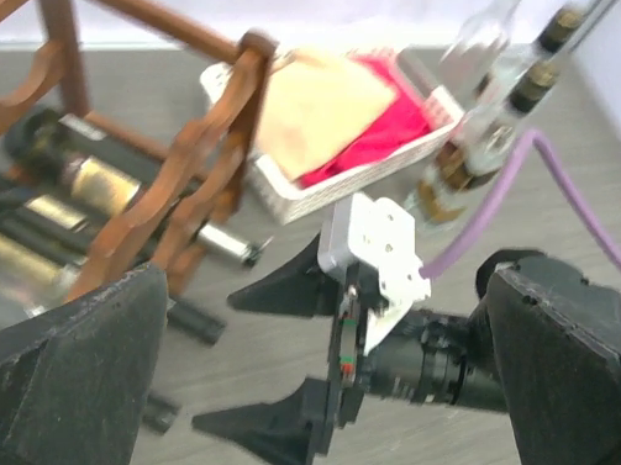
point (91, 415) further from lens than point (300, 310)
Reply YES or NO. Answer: NO.
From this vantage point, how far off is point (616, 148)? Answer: Approx. 89 centimetres.
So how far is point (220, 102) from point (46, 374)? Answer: Approx. 37 centimetres.
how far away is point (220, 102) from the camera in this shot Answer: Approx. 43 centimetres.
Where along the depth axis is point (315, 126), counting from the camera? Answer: Approx. 64 centimetres.
